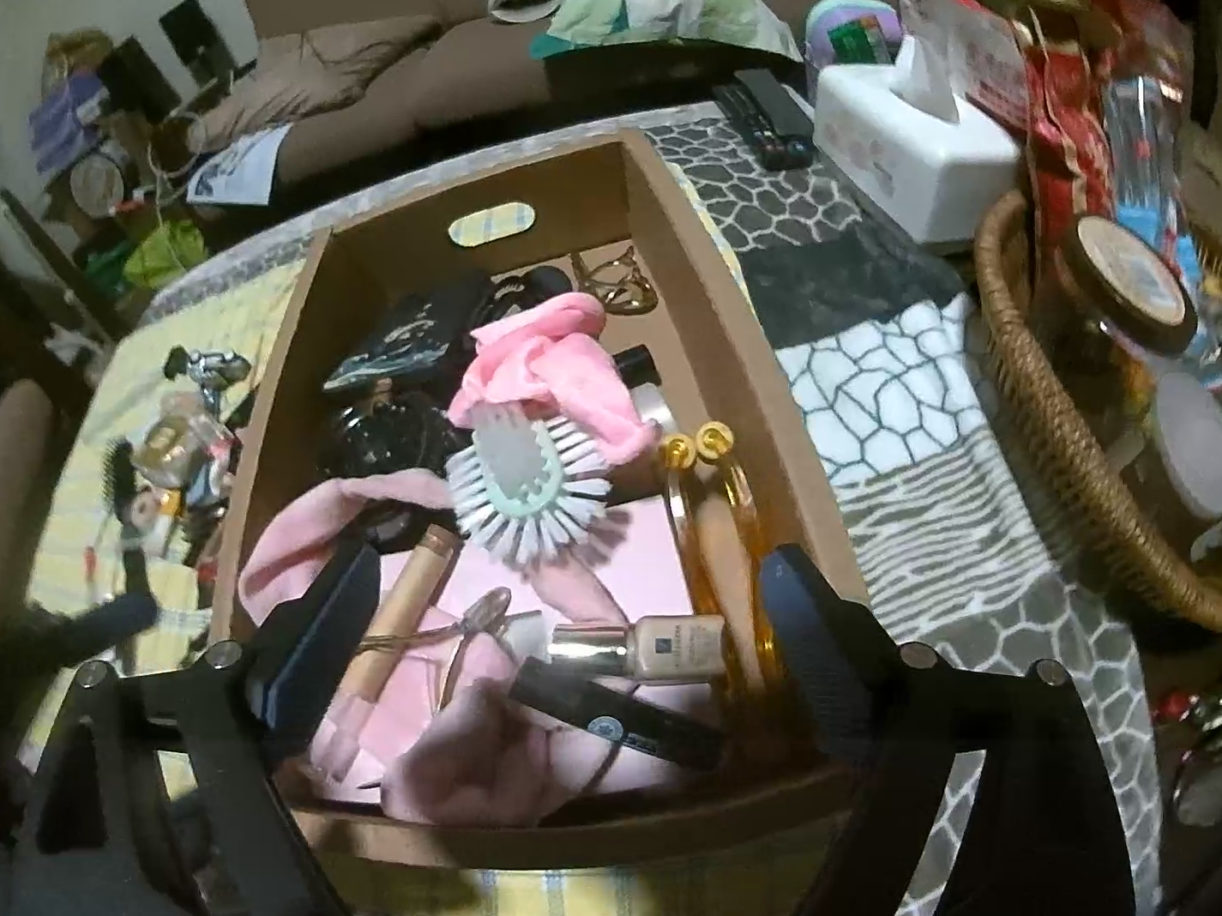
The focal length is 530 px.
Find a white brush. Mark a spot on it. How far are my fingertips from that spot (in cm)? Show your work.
Where the fingertips would meet: at (574, 543), depth ~ 12.9 cm
White brush: at (527, 486), depth ~ 18.3 cm
Ahead = object depth - fingertip depth = 18.3 - 12.9 = 5.4 cm
Right of the fingertips ~ -1.6 cm
Down from the fingertips ~ -0.5 cm
Total distance = sqrt(ahead**2 + right**2 + down**2) = sqrt(5.4**2 + (-1.6)**2 + (-0.5)**2) = 5.7 cm
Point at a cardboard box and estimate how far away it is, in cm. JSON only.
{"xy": [598, 196], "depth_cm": 34.1}
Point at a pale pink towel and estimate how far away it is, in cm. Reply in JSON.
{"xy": [541, 355], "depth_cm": 20.0}
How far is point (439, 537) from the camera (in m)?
0.208
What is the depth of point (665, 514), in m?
0.203
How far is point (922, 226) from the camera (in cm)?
28.5
